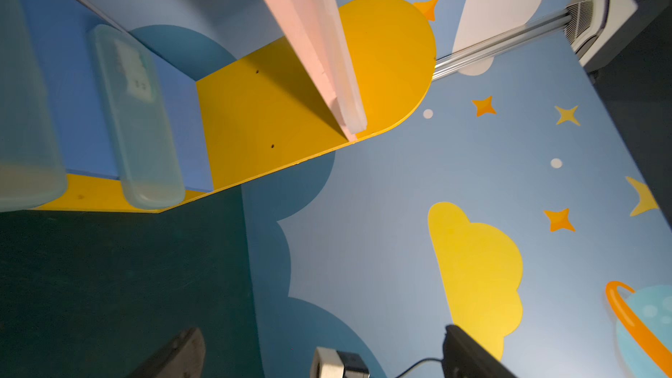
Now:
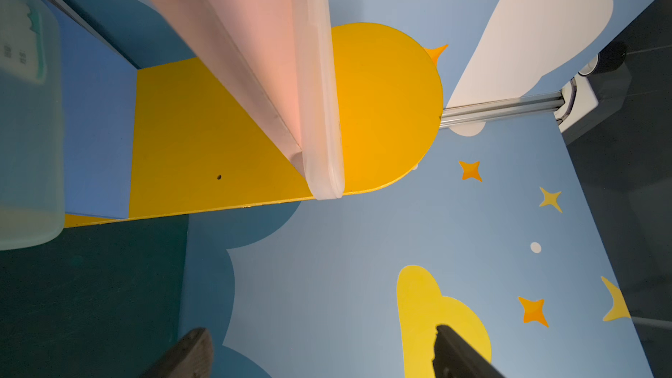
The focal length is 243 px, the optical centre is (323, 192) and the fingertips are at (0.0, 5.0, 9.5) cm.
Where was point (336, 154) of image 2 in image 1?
[357, 96]
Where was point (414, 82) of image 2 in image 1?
[410, 34]
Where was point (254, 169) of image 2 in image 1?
[297, 133]
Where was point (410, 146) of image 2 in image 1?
[414, 84]
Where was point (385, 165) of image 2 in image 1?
[396, 105]
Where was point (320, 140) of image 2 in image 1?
[346, 86]
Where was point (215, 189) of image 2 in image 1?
[271, 155]
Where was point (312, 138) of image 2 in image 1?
[340, 86]
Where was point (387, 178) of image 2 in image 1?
[400, 115]
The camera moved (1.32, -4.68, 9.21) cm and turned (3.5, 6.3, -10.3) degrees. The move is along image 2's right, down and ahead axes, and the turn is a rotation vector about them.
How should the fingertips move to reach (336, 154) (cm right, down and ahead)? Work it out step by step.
Same point in image 1: (357, 96)
Lens distortion: small, but non-square pixels can throw off triangulation
Depth ≈ 16.0 cm
Right of the camera ≈ 0.8 cm
Down from the camera ≈ -2.3 cm
Offset = (right, down, depth) - fingertips = (0.8, -2.3, 16.0) - (0.0, 5.0, 9.5) = (0.8, -7.3, 6.5) cm
Between the fingers? no
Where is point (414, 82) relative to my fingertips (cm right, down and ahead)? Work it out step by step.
Same point in image 1: (410, 34)
Lens distortion: small, but non-square pixels can throw off triangulation
Depth ≈ 27.1 cm
Right of the camera ≈ 10.2 cm
Down from the camera ≈ -11.5 cm
Offset = (right, down, depth) - fingertips = (10.2, -11.5, 27.1) - (0.0, 5.0, 9.5) = (10.2, -16.5, 17.6) cm
Between the fingers? no
